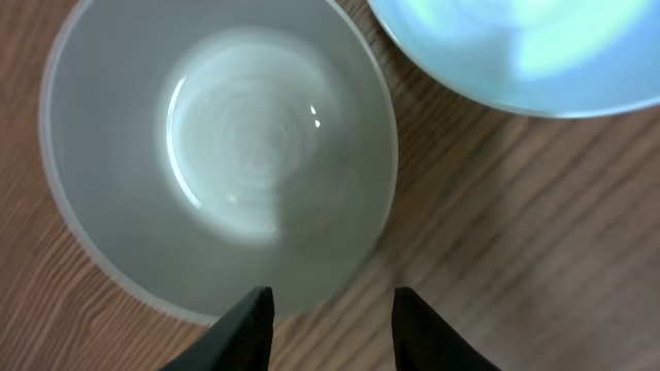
Estimate depth: pixel (363,152). (in centimeters) Tell me briefly.
Answer: Roughly 14.5 cm from the viewpoint.
Tell me the distance between pixel (456,338) and pixel (363,152). (in centimeters) Tell me briefly.
Answer: About 9.3 cm, straight-line.
As seen in the photo, which lies farther from the camera: pixel (596,121) or pixel (216,200)? Answer in a sentence.
Answer: Pixel (216,200) is further.
So how far away from us is pixel (440,142) in this picture in centimeters? Answer in a sentence.
Answer: The depth is 14.0 cm.
Can you measure pixel (440,142) to pixel (596,121) in centimeters? Answer in a sentence.
Answer: I get 5.9 cm.
